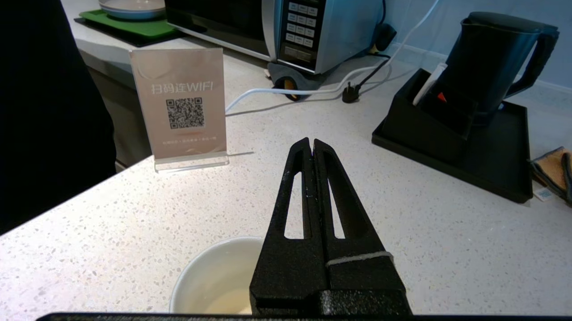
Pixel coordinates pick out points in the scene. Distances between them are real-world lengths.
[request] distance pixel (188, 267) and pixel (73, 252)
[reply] About 18.1 cm.
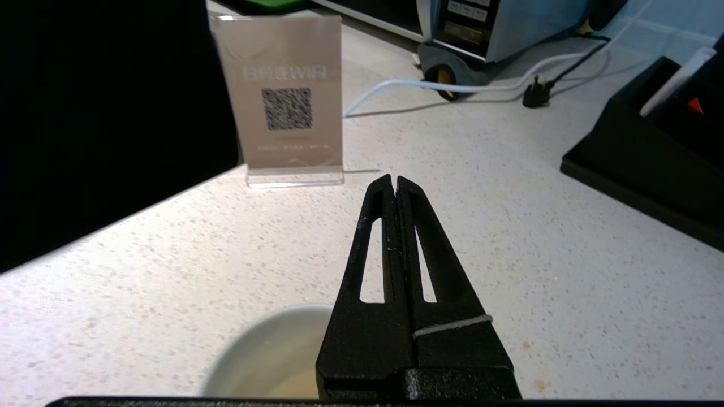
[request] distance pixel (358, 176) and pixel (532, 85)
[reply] About 29.4 cm.
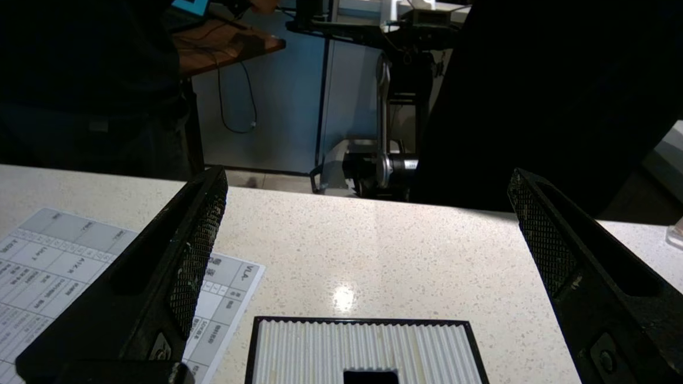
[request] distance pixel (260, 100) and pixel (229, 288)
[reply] About 140.0 cm.
